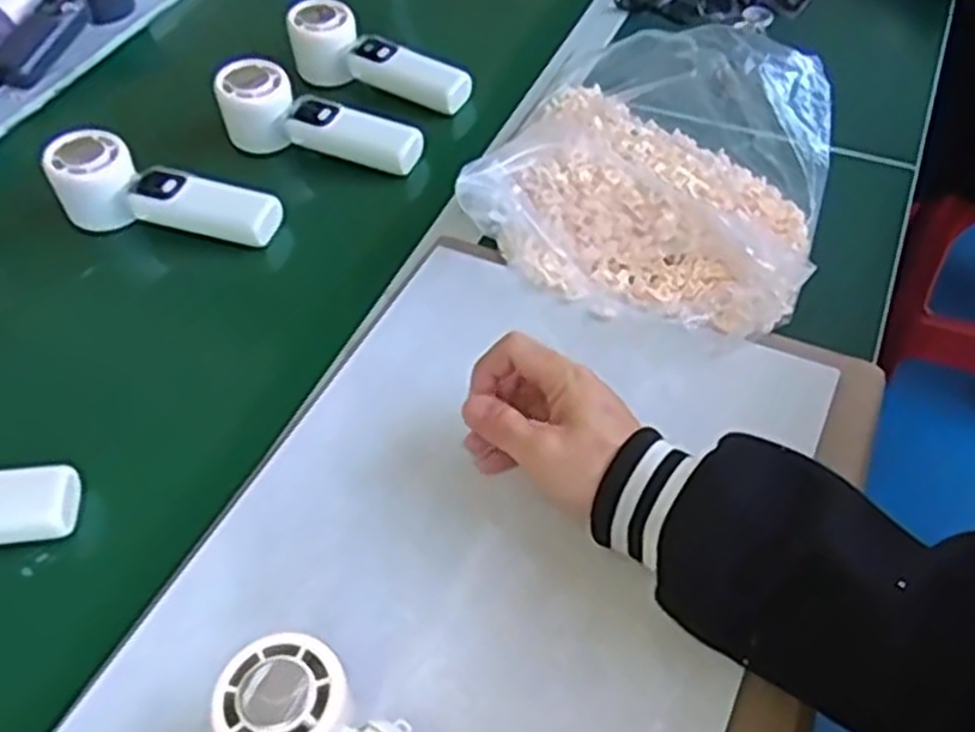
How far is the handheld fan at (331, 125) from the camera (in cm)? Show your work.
Edge pixels: (213, 79), (412, 170)
True span ≈ 17.9 cm
Apparent span = √((412 − 213)² + (170 − 79)²) = 219 px
Focal length ≈ 890 px
Depth = focal length × true span / apparent span = 890 × 17.9 / 219 = 72.7 cm
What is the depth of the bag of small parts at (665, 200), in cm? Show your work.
Edge pixels: (457, 177), (827, 175)
True span ≈ 27.4 cm
Apparent span = √((827 − 457)² + (177 − 175)²) = 370 px
Depth = focal length × true span / apparent span = 890 × 27.4 / 370 = 65.9 cm
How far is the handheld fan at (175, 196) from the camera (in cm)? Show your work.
Edge pixels: (41, 155), (268, 244)
True span ≈ 18.6 cm
Apparent span = √((268 − 41)² + (244 − 155)²) = 244 px
Depth = focal length × true span / apparent span = 890 × 18.6 / 244 = 67.8 cm
